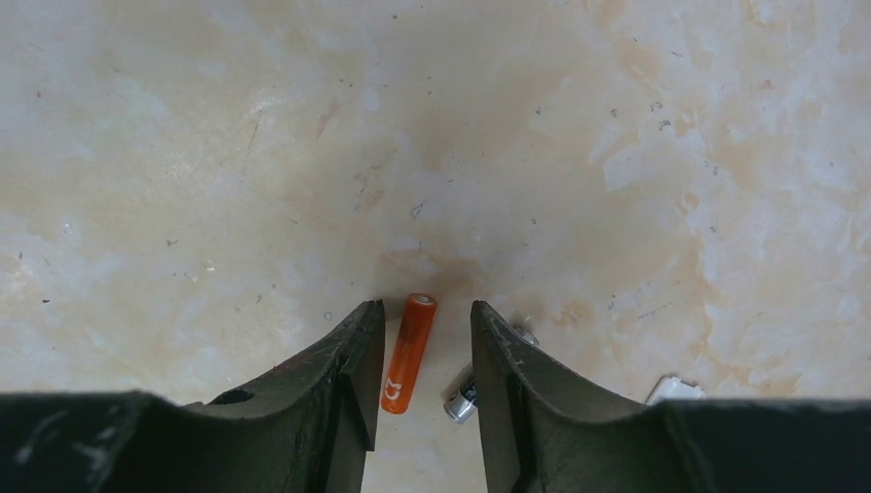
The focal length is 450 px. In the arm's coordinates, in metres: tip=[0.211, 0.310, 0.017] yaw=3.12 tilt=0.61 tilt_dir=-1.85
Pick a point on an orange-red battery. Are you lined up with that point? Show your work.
Orange-red battery: at (421, 305)
Spot straight below the gripper: (423, 309)
Gap right in the picture: about 0.000 m
Gap up in the picture: about 0.001 m
Picture right, in the arm's axes = (cos(yaw), sin(yaw)) = (cos(3.12), sin(3.12)) = (-1.000, 0.022)
Picture up, in the arm's axes = (-sin(yaw), cos(yaw)) = (-0.022, -1.000)
Move = gap right * picture right + gap up * picture up = 0.000 * (-1.000, 0.022) + 0.001 * (-0.022, -1.000) = (0.000, -0.001) m
Target = tip + move = (0.211, 0.310) + (0.000, -0.001) = (0.211, 0.309) m
Length of the move = sqrt(0.000^2 + (-0.001)^2) = 0.001 m
Lined up (within 0.02 m)? 0.001 < 0.02, so yes
